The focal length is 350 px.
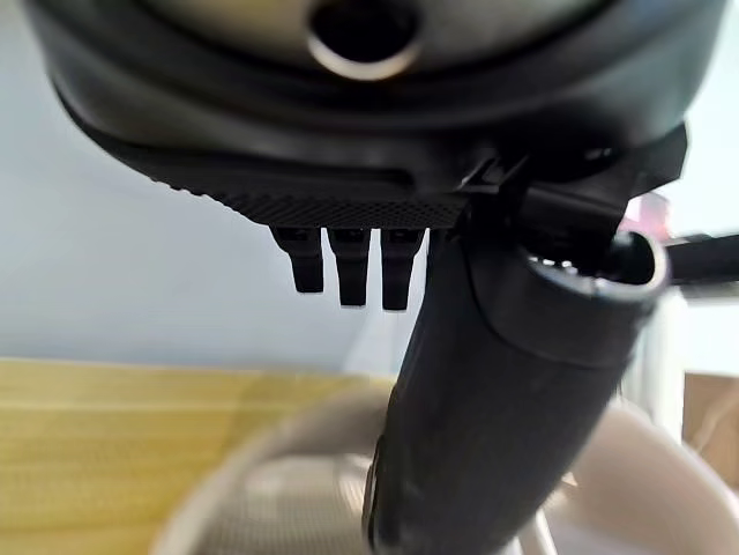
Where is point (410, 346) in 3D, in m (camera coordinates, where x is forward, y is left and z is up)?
(0.080, -0.005, -0.013)

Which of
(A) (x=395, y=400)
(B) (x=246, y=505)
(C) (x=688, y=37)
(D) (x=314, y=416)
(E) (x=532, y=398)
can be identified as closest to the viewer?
(C) (x=688, y=37)

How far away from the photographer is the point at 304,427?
182mm

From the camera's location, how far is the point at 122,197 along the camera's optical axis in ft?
0.530

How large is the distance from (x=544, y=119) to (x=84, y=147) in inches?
7.62

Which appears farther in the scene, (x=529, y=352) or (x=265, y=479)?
(x=265, y=479)

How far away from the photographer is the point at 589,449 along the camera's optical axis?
220 mm

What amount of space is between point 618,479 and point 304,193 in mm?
252

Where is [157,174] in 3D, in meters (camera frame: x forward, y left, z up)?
(0.060, 0.039, 0.020)

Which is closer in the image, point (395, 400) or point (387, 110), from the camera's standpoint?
point (387, 110)

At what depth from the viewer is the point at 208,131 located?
51 mm

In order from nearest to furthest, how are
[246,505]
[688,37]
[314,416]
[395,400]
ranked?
1. [688,37]
2. [395,400]
3. [246,505]
4. [314,416]

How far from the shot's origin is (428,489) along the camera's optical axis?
83 millimetres

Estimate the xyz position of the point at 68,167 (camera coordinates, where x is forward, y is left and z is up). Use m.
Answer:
(0.151, 0.138, 0.054)

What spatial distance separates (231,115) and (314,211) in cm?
3.5

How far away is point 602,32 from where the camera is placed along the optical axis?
0.040 meters

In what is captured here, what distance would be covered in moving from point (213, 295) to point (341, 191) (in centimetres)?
14.5

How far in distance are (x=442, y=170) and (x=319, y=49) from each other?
0.93 inches

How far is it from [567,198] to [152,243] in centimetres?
18.1

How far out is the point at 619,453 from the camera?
21.6 centimetres

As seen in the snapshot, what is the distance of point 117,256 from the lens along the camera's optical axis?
0.160 m

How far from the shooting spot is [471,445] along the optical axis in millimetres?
71
